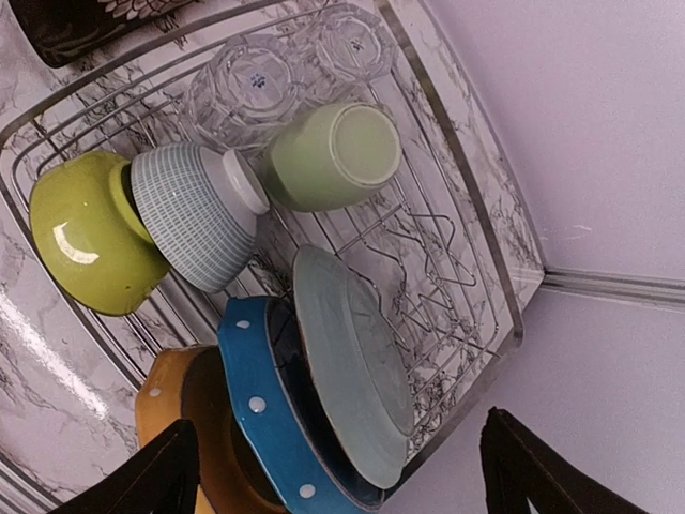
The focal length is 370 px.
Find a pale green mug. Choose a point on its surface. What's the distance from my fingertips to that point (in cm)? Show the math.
Where the fingertips would meet: at (342, 438), depth: about 9.4 cm
Pale green mug: at (332, 155), depth: about 21.9 cm
Ahead = object depth - fingertip depth = 21.9 - 9.4 = 12.5 cm
Right of the fingertips: about -0.3 cm
Down from the fingertips: about -11.1 cm
Total distance = sqrt(ahead^2 + right^2 + down^2) = sqrt(12.5^2 + (-0.3)^2 + (-11.1)^2) = 16.7 cm
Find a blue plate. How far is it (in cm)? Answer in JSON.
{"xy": [252, 407], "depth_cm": 16.6}
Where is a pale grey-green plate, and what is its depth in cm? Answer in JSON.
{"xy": [353, 364], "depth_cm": 20.4}
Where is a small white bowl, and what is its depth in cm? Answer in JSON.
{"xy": [193, 214], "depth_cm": 19.5}
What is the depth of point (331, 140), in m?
0.218
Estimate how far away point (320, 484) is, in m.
0.161
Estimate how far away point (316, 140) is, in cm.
22.2
